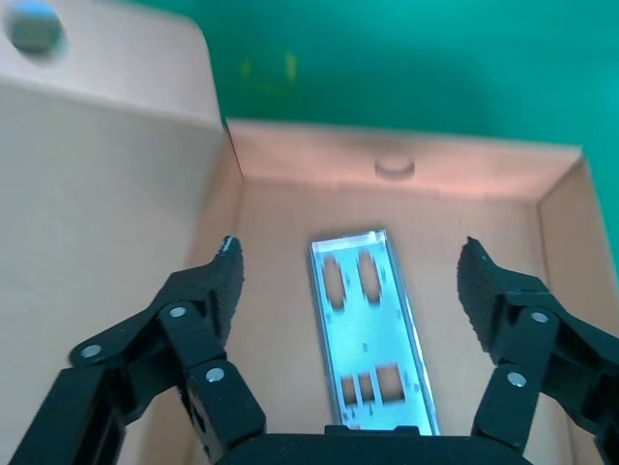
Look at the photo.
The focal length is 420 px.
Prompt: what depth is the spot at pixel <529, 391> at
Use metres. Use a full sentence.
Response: The spot at pixel <529, 391> has a depth from the camera of 0.084 m.

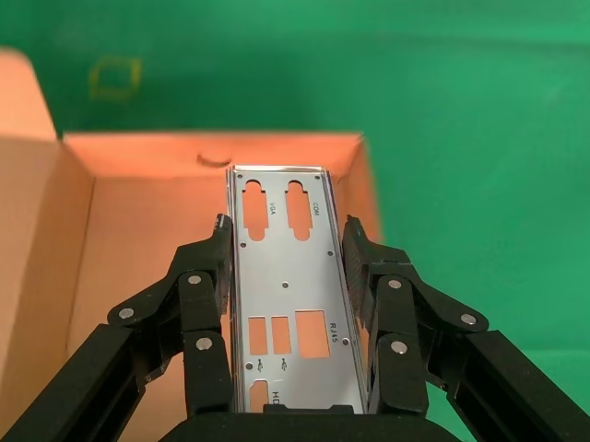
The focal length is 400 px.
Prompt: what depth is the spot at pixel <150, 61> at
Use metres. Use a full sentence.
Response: The spot at pixel <150, 61> has a depth from the camera of 0.276 m.

